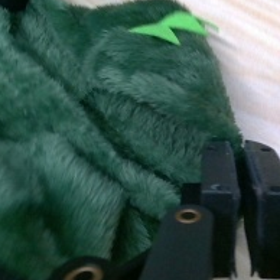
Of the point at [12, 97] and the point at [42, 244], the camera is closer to the point at [42, 244].
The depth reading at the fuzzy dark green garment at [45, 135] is 0.114 m.
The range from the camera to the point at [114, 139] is 0.120 m.
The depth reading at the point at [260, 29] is 0.168 m.
